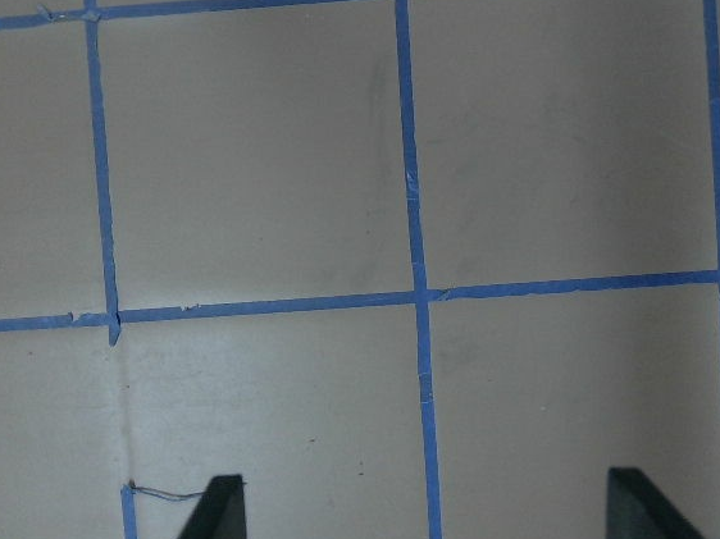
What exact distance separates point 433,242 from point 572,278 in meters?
0.11

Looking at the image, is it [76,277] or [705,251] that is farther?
[76,277]

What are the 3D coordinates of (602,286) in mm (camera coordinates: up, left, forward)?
(-13, -190, 458)

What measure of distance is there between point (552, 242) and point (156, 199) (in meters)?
0.31

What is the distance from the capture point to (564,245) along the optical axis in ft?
1.50

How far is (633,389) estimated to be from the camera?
18.12 inches

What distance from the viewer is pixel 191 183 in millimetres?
472

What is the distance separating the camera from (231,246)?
47.3 centimetres

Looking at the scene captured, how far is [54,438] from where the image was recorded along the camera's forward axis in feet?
1.60

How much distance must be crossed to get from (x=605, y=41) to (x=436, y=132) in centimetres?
14.7

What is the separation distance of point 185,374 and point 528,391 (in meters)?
0.27

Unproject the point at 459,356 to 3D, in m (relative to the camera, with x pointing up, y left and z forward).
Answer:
(-0.069, -0.079, 0.467)

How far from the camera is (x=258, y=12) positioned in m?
0.46

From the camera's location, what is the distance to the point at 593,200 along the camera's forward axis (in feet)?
1.49

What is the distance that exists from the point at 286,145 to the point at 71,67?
18.0 cm

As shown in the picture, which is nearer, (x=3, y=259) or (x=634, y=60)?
(x=634, y=60)

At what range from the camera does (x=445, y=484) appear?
473 mm

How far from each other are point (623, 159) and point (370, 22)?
0.22 meters

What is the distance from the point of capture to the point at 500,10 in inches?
17.77

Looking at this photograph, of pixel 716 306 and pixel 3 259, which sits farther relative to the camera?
pixel 3 259

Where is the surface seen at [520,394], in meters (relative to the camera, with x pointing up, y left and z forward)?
(-0.100, -0.128, 0.466)
